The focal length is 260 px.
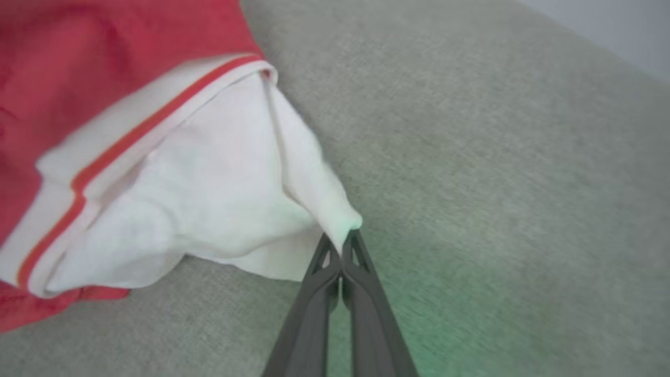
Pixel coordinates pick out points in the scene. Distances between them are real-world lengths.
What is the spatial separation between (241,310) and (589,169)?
19.2 centimetres

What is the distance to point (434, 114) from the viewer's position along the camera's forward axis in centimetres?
14.2

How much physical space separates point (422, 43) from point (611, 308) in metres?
0.172

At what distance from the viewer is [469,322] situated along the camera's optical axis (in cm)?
11.3

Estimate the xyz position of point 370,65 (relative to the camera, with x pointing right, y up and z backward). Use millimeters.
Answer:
(22, 73, -153)

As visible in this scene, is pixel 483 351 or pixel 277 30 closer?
pixel 483 351

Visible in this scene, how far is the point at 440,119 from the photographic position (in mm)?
142

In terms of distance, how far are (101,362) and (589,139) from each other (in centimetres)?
27.9

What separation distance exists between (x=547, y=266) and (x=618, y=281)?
3.8cm

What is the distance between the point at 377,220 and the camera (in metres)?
0.124

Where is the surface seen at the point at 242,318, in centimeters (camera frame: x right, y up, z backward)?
(-4.1, -5.8, -11.5)

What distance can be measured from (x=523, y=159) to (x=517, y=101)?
1.48 inches

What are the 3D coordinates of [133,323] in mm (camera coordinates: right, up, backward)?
(-93, -63, -117)

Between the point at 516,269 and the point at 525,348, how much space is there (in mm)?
33

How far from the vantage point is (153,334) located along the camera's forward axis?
116 mm

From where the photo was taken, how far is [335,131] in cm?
13.8

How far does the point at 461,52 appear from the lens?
0.160 metres

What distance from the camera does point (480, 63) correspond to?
0.515 feet

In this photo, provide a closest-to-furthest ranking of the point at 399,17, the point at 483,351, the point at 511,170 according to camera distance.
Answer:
the point at 483,351, the point at 511,170, the point at 399,17

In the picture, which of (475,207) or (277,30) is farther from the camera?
(277,30)

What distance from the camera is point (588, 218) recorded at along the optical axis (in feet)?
0.416

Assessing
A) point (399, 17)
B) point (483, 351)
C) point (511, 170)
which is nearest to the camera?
point (483, 351)

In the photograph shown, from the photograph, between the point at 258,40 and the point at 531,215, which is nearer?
the point at 531,215
